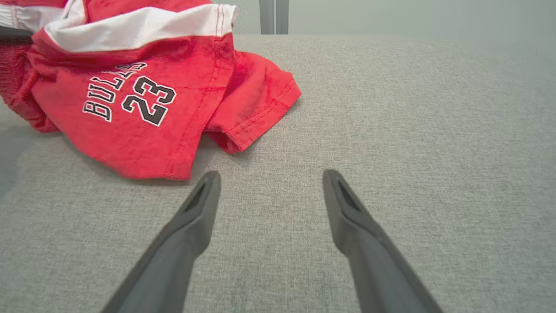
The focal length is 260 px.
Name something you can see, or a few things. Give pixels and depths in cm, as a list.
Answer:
- garment (136, 75): 20.5 cm

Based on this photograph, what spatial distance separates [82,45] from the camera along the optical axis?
0.19 m

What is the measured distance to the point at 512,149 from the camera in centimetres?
21.8

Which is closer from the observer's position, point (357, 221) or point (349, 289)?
point (357, 221)

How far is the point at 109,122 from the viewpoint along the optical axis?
18.8 centimetres

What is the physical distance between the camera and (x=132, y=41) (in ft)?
0.67

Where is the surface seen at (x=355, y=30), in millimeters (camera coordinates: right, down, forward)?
(208, -337, 696)

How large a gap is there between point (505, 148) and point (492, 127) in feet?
0.09

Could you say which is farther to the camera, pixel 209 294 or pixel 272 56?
pixel 272 56

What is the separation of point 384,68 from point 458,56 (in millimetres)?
121

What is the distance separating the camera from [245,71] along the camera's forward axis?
0.807 ft

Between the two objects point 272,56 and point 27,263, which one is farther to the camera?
point 272,56

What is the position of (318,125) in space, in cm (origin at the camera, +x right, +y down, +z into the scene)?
(3.6, -2.7, 23.1)

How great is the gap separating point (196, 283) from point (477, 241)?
17.5 cm

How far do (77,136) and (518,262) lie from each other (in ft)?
1.03

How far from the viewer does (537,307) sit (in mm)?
141

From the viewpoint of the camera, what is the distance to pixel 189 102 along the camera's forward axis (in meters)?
0.20

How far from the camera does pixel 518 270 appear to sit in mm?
154
